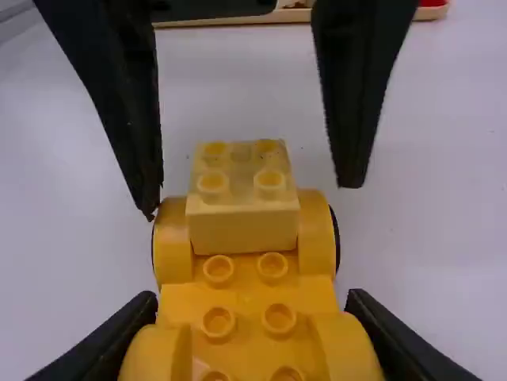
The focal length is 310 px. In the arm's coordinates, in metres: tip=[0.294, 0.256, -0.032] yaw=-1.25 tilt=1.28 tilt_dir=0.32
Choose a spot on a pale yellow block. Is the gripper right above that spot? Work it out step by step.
Pale yellow block: at (244, 228)
Spot straight below the gripper: (256, 308)
Gap right in the picture ≈ -0.003 m
Gap up in the picture ≈ 0.013 m
Picture right, in the arm's axes = (cos(yaw), sin(yaw)) = (cos(-1.25), sin(-1.25)) = (0.315, -0.949)
Picture up, in the arm's axes = (-sin(yaw), cos(yaw)) = (0.949, 0.315)
Move = gap right · picture right + gap up · picture up = -0.003 · (0.315, -0.949) + 0.013 · (0.949, 0.315) = (0.011, 0.007) m
Target = tip + move = (0.294, 0.256) + (0.011, 0.007) = (0.305, 0.263) m
Length of the move = √(0.011² + 0.007²) = 0.013 m
Lined up (within 0.02 m)? 0.013 < 0.02, so yes
